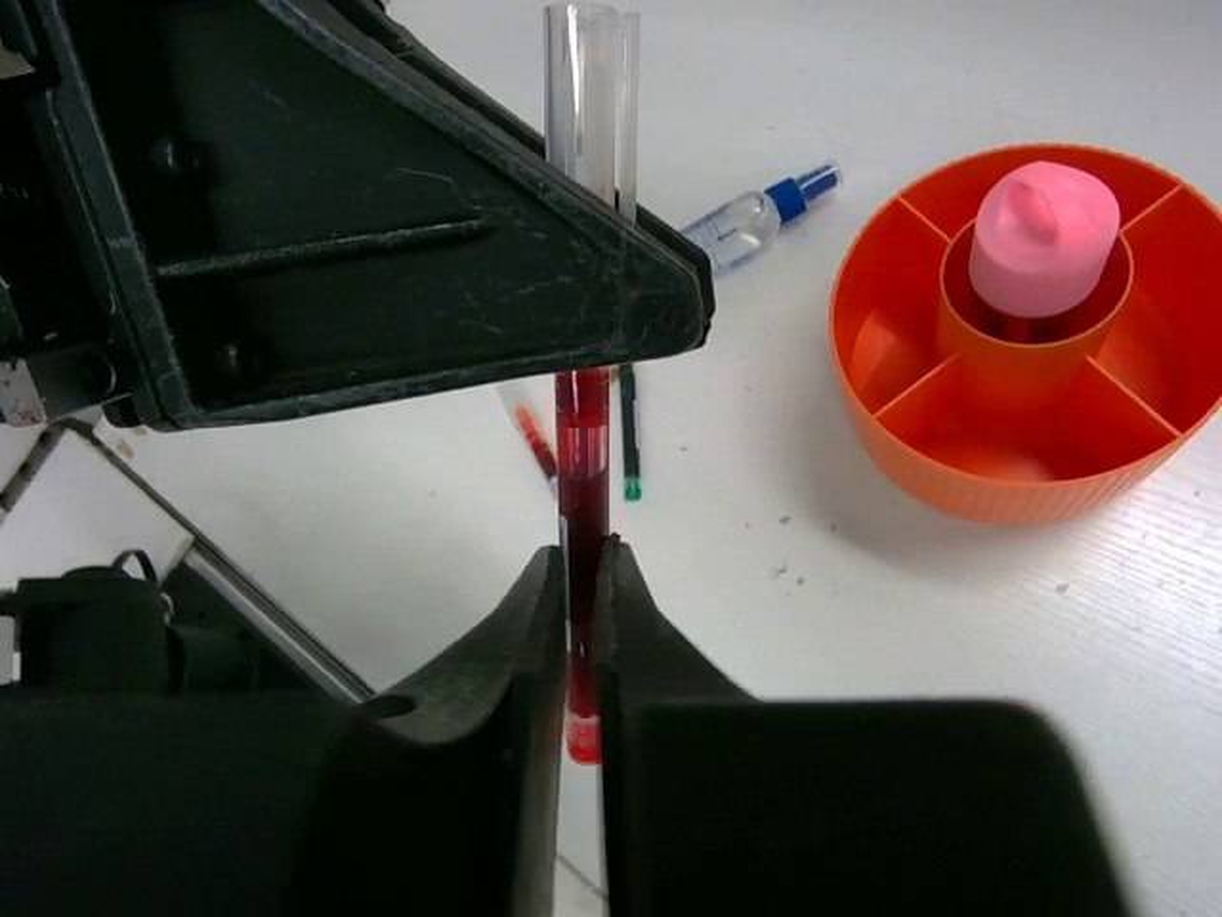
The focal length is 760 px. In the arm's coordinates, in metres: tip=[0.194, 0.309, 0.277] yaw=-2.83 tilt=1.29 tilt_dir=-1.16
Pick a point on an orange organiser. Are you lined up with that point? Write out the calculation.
Orange organiser: at (1037, 428)
Where the gripper would land if it went straight down: (786, 688)
Offset right in the picture ~ 0.125 m
Offset up in the picture ~ 0.096 m
Picture right, in the arm's axes = (cos(yaw), sin(yaw)) = (cos(-2.83), sin(-2.83)) = (-0.952, -0.307)
Picture up, in the arm's axes = (-sin(yaw), cos(yaw)) = (0.307, -0.952)
Move = offset right * picture right + offset up * picture up = 0.125 * (-0.952, -0.307) + 0.096 * (0.307, -0.952) = (-0.090, -0.130) m
Goal = tip + move = (0.194, 0.309) + (-0.090, -0.130) = (0.104, 0.179) m
Length of the move = sqrt((-0.090)**2 + (-0.130)**2) = 0.158 m
Lined up (within 0.02 m)? 0.158 >= 0.02, so no
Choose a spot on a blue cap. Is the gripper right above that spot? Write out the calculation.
Blue cap: at (799, 191)
Where the gripper would land if it went straight down: (786, 688)
Offset right in the picture ~ 0.039 m
Offset up in the picture ~ 0.265 m
Picture right, in the arm's axes = (cos(yaw), sin(yaw)) = (cos(-2.83), sin(-2.83)) = (-0.952, -0.307)
Picture up, in the arm's axes = (-sin(yaw), cos(yaw)) = (0.307, -0.952)
Move = offset right * picture right + offset up * picture up = 0.039 * (-0.952, -0.307) + 0.265 * (0.307, -0.952) = (0.044, -0.264) m
Goal = tip + move = (0.194, 0.309) + (0.044, -0.264) = (0.238, 0.045) m
Length of the move = sqrt(0.044**2 + (-0.264)**2) = 0.268 m
Lined up (within 0.02 m)? 0.268 >= 0.02, so no
